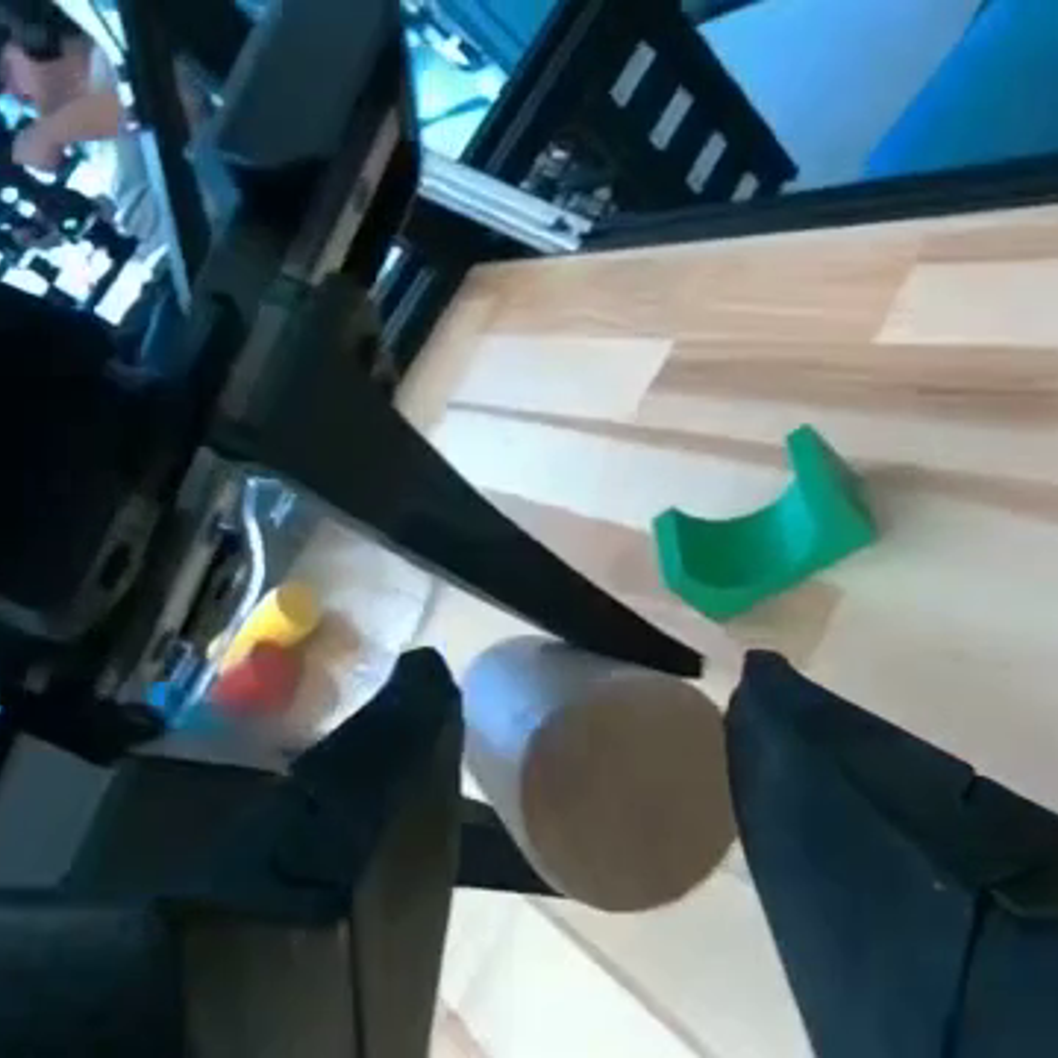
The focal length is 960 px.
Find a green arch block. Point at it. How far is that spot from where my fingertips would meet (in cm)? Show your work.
Where the fingertips would meet: pixel (591, 705), depth ~ 11.0 cm
Green arch block: pixel (739, 559), depth ~ 30.5 cm
Ahead = object depth - fingertip depth = 30.5 - 11.0 = 19.5 cm
Right of the fingertips ~ 6.5 cm
Down from the fingertips ~ -1.2 cm
Distance = sqrt(ahead**2 + right**2 + down**2) = sqrt(19.5**2 + 6.5**2 + (-1.2)**2) = 20.6 cm
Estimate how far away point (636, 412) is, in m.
0.406
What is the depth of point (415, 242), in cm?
59.3
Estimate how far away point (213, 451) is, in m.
0.145
